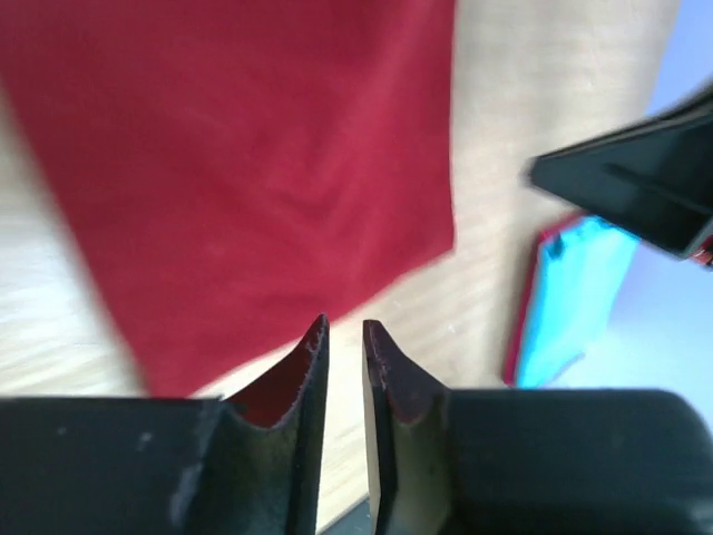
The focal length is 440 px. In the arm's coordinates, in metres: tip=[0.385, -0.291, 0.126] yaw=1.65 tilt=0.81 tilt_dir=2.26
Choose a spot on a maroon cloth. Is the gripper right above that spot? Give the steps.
Maroon cloth: pixel (241, 153)
Where the gripper would land: (214, 237)
Error right in the image ≈ 0.018 m
Error up in the image ≈ 0.040 m
Image right, in the arm's axes = (cos(yaw), sin(yaw)) = (cos(1.65), sin(1.65)) = (-0.079, 0.997)
Image up, in the arm's axes = (-sin(yaw), cos(yaw)) = (-0.997, -0.079)
Move = error right * image right + error up * image up = 0.018 * (-0.079, 0.997) + 0.040 * (-0.997, -0.079) = (-0.041, 0.015) m
Target = tip + move = (0.385, -0.291) + (-0.041, 0.015) = (0.344, -0.276) m
Distance to move = sqrt((-0.041)^2 + 0.015^2) = 0.044 m
Lined up (within 0.02 m)? 0.044 >= 0.02, so no
